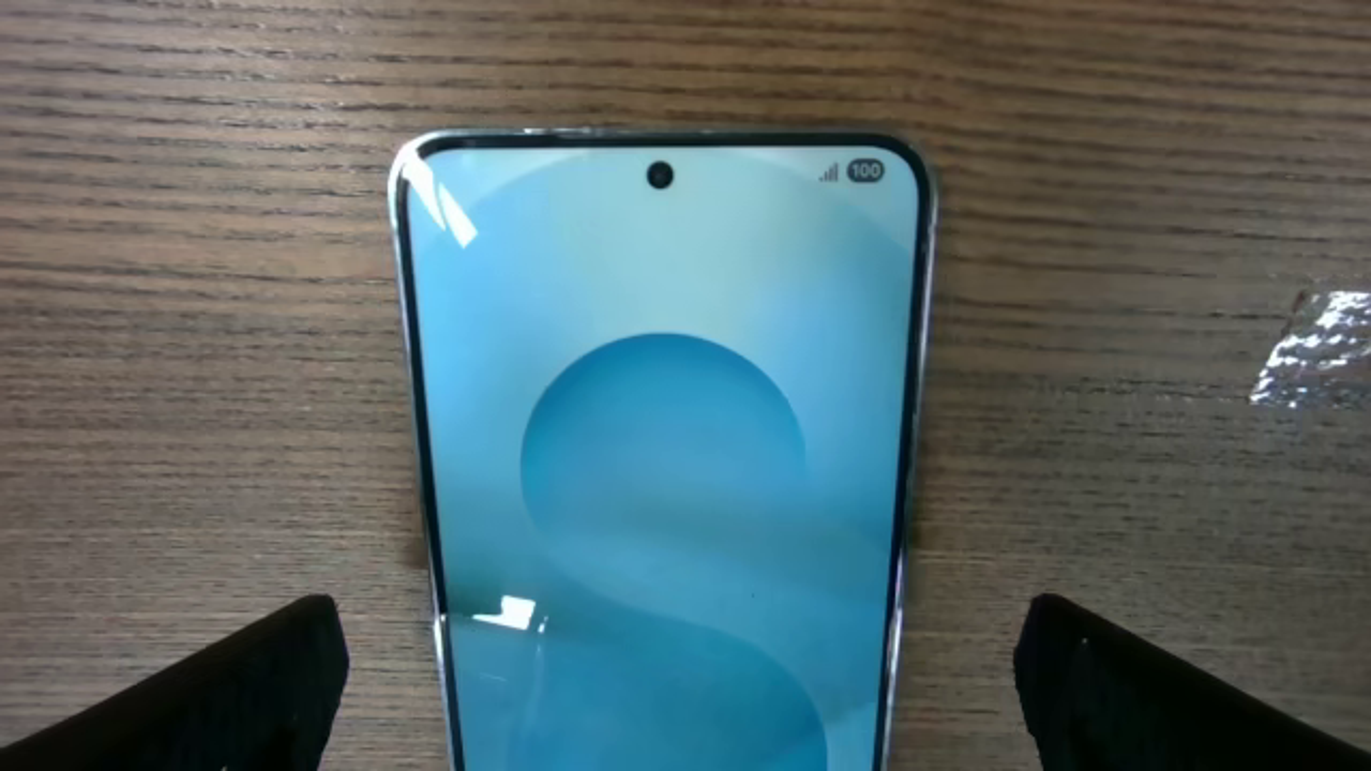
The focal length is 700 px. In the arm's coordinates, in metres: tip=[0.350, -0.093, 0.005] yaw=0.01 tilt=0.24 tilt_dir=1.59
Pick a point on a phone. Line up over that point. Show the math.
Phone: pixel (665, 281)
Where the gripper would land: (681, 587)
Gap right in the image ≈ -0.003 m
Gap up in the image ≈ 0.047 m
Image right, in the arm's axes = (cos(yaw), sin(yaw)) = (cos(0.01), sin(0.01)) = (1.000, 0.010)
Image up, in the arm's axes = (-sin(yaw), cos(yaw)) = (-0.010, 1.000)
Move = gap right × image right + gap up × image up = -0.003 × (1.000, 0.010) + 0.047 × (-0.010, 1.000) = (-0.003, 0.047) m
Target = tip + move = (0.350, -0.093) + (-0.003, 0.047) = (0.347, -0.046) m
Length of the move = √((-0.003)² + 0.047²) = 0.047 m
Lined up already (within 0.02 m)? 0.047 ≥ 0.02, so no
